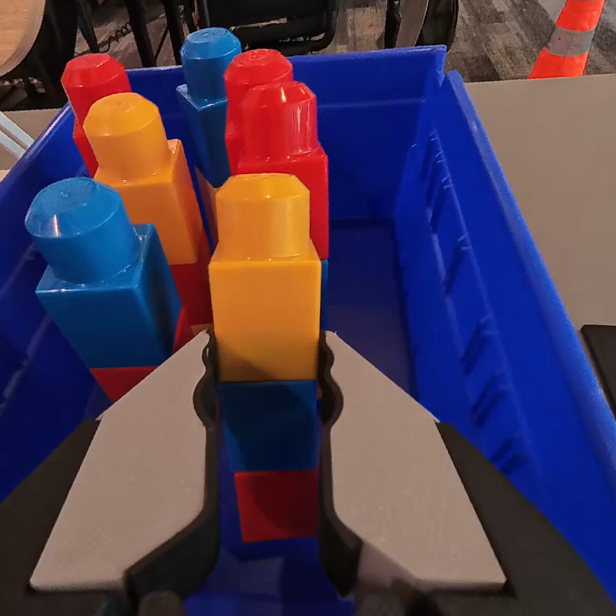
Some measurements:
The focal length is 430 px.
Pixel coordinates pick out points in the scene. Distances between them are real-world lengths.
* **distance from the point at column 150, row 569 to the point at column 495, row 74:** 286.0 centimeters
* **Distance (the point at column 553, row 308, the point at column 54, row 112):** 57.0 centimeters
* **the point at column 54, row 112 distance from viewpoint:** 50.8 centimeters
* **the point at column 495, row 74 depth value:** 249.0 centimeters
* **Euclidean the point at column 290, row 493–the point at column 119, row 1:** 453.6 centimeters
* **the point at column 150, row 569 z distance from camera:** 5.7 centimeters
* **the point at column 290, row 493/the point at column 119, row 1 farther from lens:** The point at column 119, row 1
